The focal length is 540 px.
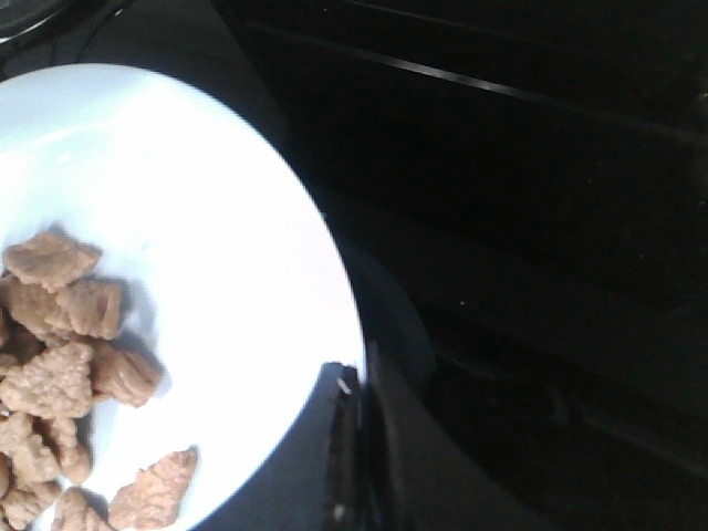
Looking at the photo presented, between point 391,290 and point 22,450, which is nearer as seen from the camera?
point 22,450

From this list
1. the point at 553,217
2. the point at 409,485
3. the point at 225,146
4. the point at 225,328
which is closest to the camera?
the point at 409,485

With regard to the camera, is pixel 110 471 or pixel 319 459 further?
pixel 110 471

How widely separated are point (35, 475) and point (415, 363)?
0.366 ft

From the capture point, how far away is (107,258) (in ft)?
0.539

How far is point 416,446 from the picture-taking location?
0.262 ft

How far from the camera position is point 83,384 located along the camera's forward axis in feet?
0.486

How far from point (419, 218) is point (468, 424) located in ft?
0.226

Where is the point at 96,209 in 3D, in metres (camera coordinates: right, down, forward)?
(-0.076, -0.013, 0.164)

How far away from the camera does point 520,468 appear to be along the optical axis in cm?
16.1

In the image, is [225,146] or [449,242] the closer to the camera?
[225,146]

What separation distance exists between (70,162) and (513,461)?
0.157m

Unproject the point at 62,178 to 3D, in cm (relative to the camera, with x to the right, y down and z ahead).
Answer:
(-8.6, -2.2, 16.4)

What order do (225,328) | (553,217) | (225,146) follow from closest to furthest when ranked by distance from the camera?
(225,146) → (225,328) → (553,217)

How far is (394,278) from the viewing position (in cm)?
18.5

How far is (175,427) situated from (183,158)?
0.246 feet

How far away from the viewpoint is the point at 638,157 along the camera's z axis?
6.99 inches

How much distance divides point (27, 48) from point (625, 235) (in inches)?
11.24

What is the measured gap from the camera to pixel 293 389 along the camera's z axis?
138 mm

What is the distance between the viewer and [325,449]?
3.13 inches

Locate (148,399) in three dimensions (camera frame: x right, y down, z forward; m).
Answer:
(-0.058, 0.042, 0.157)

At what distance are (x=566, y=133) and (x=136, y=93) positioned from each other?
5.36 inches

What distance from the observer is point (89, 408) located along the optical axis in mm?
151
